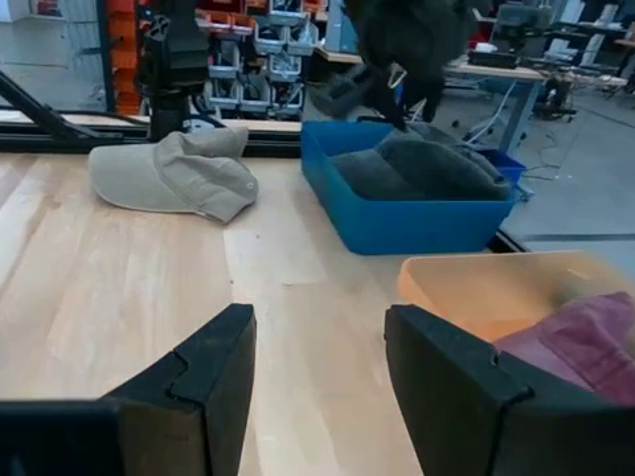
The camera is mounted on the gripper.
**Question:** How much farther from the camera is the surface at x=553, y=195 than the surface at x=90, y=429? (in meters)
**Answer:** around 3.00 meters

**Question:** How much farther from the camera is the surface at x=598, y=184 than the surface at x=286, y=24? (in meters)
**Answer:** around 1.28 meters

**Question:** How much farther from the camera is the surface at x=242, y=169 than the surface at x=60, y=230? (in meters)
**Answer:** around 0.11 meters

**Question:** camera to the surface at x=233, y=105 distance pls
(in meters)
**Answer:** around 2.21 meters

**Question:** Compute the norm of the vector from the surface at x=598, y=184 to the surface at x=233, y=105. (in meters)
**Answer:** around 2.75 meters

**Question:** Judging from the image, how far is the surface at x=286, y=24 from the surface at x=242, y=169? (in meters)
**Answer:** around 1.79 meters

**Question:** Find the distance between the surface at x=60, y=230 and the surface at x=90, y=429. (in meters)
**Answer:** around 0.45 meters

